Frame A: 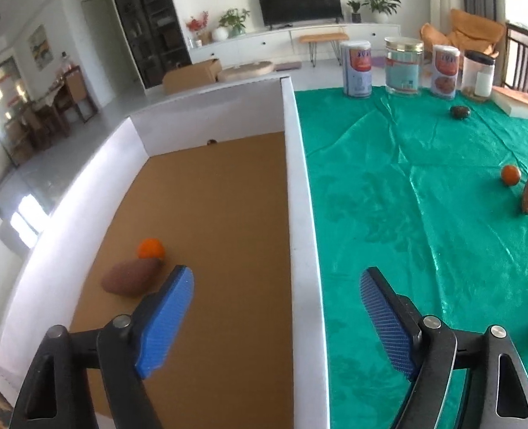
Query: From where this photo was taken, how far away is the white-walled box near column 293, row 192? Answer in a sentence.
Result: The scene depth at the white-walled box near column 293, row 192 is 0.175 m.
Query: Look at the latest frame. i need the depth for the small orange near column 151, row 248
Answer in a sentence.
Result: Seen from the camera, the small orange near column 151, row 248 lies at a depth of 0.273 m.
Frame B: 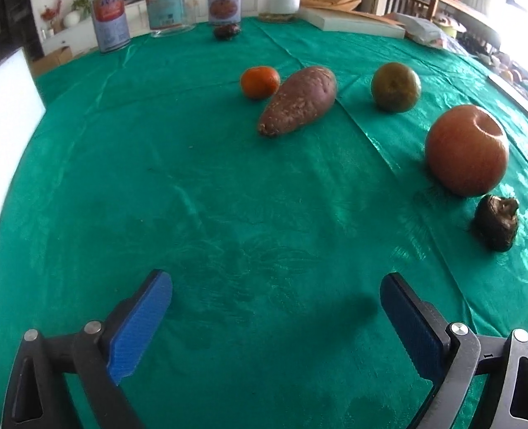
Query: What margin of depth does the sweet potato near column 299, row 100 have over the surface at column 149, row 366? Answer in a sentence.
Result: Seen from the camera, the sweet potato near column 299, row 100 lies further off than the surface at column 149, row 366 by about 0.064 m.
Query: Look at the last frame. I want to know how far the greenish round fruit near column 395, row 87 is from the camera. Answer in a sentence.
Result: The camera is separated from the greenish round fruit near column 395, row 87 by 0.179 m.
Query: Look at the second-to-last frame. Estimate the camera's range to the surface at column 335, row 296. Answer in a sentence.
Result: The camera is separated from the surface at column 335, row 296 by 0.219 m.
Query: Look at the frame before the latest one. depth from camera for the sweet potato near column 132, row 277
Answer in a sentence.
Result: From where the picture was taken, the sweet potato near column 132, row 277 is about 0.245 m away.
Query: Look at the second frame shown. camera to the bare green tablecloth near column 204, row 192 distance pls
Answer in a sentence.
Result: The depth of the bare green tablecloth near column 204, row 192 is 0.148 m.
